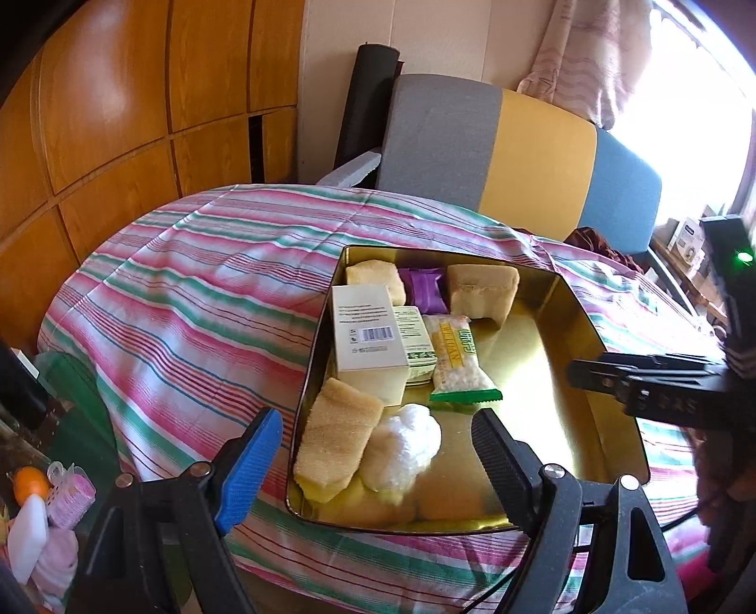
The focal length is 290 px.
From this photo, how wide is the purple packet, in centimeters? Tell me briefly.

4.4 cm

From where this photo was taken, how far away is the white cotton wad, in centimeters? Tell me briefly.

16.6 cm or so.

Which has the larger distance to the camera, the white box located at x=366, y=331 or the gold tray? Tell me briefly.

That's the gold tray.

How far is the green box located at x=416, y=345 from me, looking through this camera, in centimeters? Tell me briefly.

Roughly 23.7 cm from the viewpoint.

